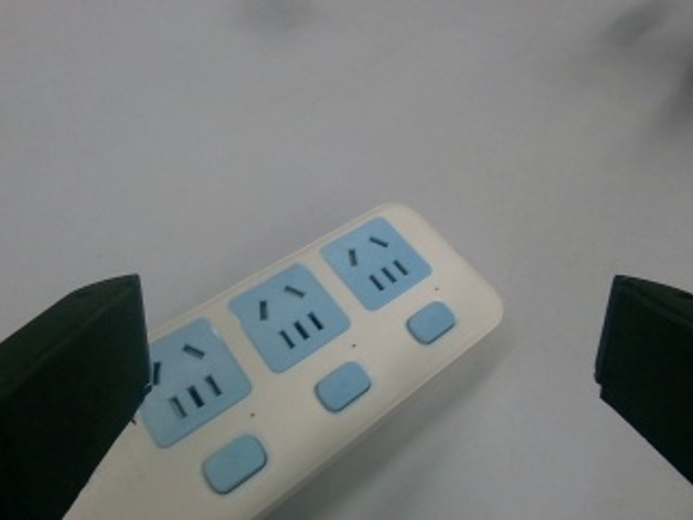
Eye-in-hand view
<question>If I'm looking through this camera, how far away is the spot at pixel 518,302? Round it.</question>
<answer>9 inches.</answer>
<question>Looking at this photo, what's the depth of the spot at pixel 555,243? Round it.</question>
<answer>10 inches.</answer>
<question>strip visible? Reply YES or NO.</question>
<answer>YES.</answer>
